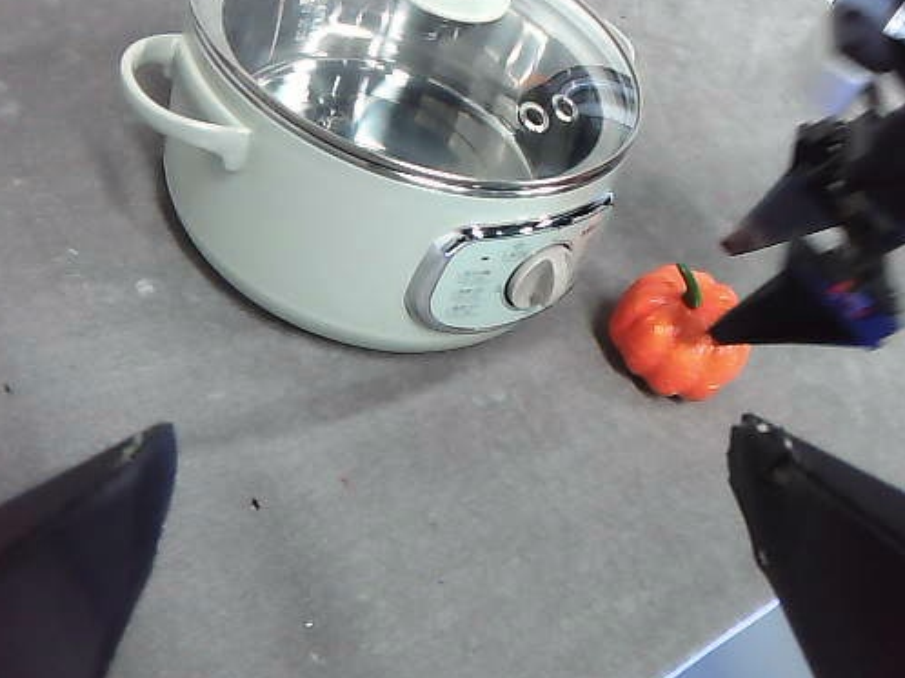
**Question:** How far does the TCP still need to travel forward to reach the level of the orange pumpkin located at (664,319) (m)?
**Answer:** 0.319 m

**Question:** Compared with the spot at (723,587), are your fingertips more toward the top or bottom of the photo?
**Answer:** top

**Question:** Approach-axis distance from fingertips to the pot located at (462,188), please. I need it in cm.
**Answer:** 22.9 cm

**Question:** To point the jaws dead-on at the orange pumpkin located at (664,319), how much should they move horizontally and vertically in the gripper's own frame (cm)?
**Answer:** 11.9 cm right, then 11.5 cm down

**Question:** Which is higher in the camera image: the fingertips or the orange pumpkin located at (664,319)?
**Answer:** the orange pumpkin located at (664,319)

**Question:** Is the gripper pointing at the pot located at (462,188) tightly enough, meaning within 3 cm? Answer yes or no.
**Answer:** yes

